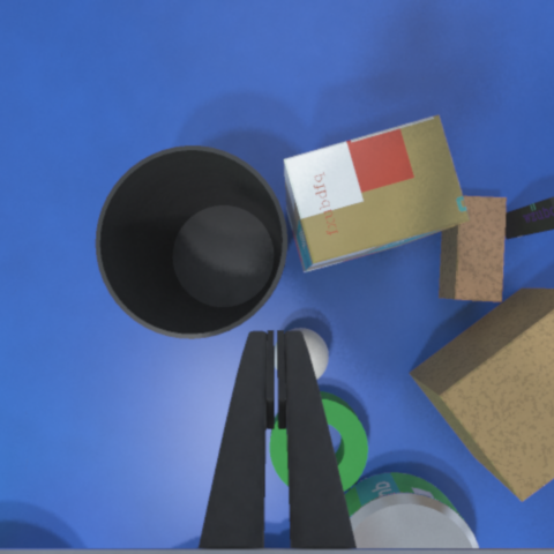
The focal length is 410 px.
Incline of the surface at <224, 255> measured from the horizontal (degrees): 0°
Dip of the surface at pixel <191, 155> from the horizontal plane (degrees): 88°
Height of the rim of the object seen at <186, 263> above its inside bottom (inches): 3.6 inches
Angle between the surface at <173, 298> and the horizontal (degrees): 83°
